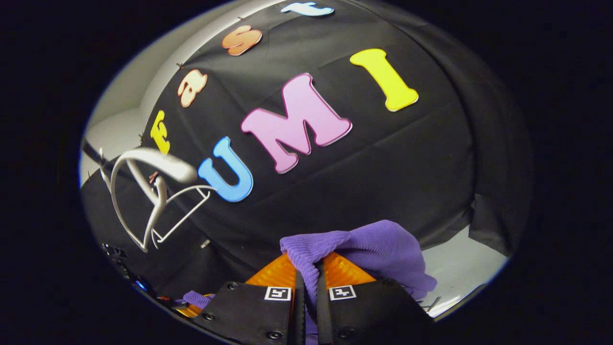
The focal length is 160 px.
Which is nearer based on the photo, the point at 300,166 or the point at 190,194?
the point at 300,166

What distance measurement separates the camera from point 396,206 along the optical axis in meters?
0.483

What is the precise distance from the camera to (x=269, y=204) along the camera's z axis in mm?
583

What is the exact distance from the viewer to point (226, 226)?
2.292ft

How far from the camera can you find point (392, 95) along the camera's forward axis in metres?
0.364

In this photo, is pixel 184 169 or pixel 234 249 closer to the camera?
pixel 184 169

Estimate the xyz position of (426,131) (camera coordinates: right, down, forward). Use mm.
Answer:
(394, -169, 377)

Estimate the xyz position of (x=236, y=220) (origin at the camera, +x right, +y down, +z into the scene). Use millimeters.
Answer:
(-343, 243, 657)

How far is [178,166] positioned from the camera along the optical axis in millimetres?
627

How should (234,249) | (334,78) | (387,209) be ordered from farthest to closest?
1. (234,249)
2. (387,209)
3. (334,78)

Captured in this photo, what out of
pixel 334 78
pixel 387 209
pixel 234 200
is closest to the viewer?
pixel 334 78

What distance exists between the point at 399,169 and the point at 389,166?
4.0 cm

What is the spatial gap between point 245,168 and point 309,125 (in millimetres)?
296

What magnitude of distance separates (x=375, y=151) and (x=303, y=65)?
1.309 ft

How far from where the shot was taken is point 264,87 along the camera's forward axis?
0.431 meters

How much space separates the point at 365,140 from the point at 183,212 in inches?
44.63

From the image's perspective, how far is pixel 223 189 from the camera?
1.975 feet

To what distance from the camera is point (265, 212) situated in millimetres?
601

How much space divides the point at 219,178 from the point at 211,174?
4.8 cm

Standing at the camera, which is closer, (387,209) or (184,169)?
(387,209)

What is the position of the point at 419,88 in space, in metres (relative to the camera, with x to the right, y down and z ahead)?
(0.375, -0.331, 0.327)

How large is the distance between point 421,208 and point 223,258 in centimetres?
119.7

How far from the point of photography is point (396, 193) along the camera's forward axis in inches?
18.45
